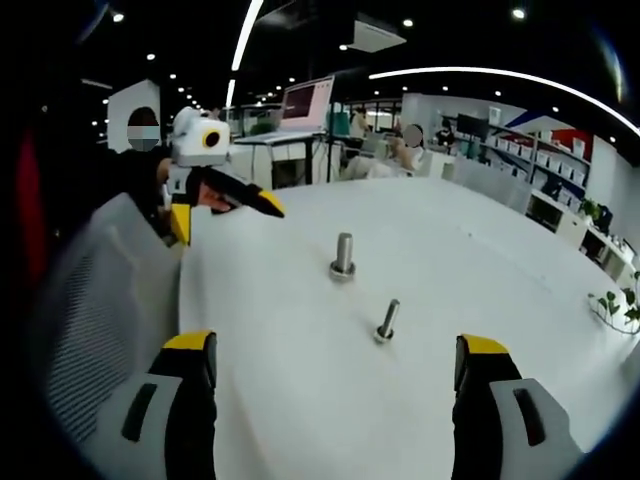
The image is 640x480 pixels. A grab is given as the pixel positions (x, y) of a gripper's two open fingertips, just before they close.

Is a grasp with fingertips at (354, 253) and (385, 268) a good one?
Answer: No

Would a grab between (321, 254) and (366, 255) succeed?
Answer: Yes

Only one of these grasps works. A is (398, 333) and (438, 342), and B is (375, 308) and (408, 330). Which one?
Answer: B

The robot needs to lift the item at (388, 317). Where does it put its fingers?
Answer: [[363, 319], [412, 325]]

